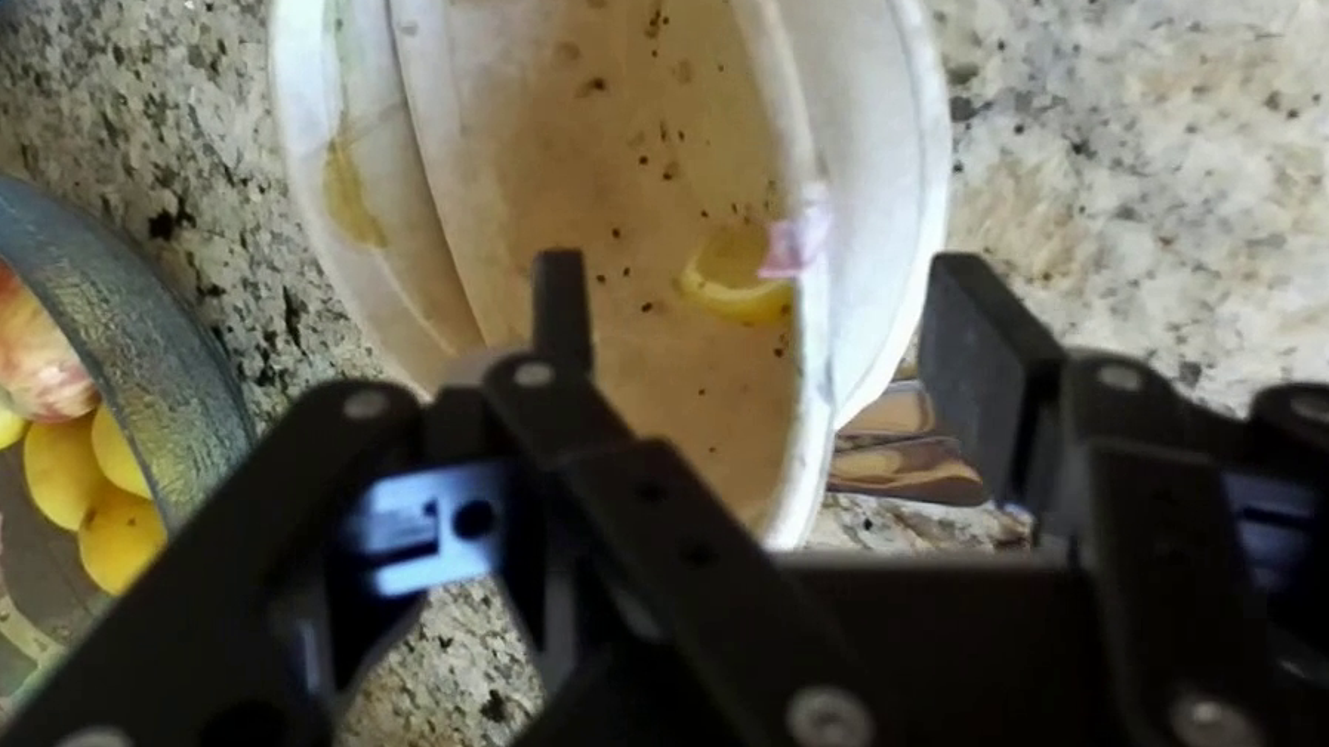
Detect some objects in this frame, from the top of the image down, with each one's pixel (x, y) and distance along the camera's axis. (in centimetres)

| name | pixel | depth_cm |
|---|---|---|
| yellow lemon | [114, 456] | 46.4 |
| yellow lemon | [62, 472] | 50.0 |
| yellow lemon | [120, 533] | 47.9 |

